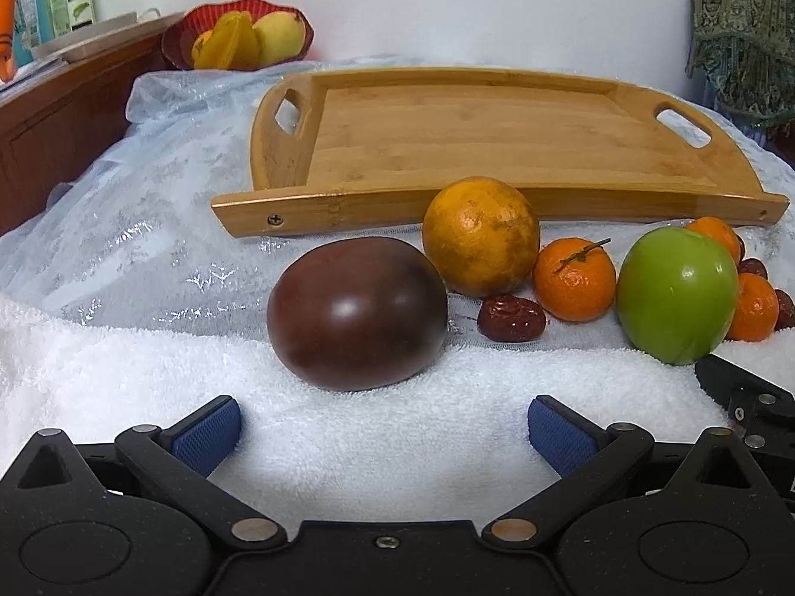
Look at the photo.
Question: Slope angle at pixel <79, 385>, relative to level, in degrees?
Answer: 6

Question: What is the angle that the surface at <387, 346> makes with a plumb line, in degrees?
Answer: 26

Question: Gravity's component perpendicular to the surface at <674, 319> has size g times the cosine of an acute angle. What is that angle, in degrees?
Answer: 71

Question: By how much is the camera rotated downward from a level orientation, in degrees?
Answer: 45

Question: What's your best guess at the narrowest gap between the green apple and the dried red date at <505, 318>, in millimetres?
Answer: 33

